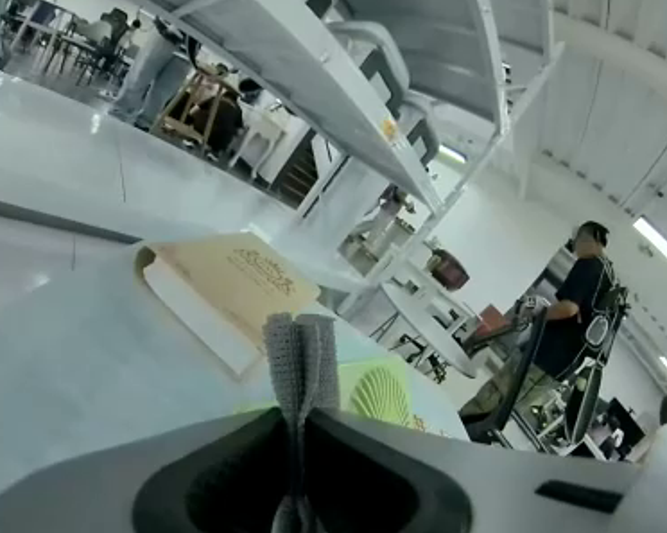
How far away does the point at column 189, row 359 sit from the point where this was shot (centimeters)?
approximately 20.6 centimeters
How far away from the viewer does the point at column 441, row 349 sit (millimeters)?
approximately 856 millimeters
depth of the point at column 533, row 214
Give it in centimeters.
approximately 407.6 centimeters
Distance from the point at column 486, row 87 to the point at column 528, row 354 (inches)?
approximately 33.6 inches
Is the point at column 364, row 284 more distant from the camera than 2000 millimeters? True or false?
false
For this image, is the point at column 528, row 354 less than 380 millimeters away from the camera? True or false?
false
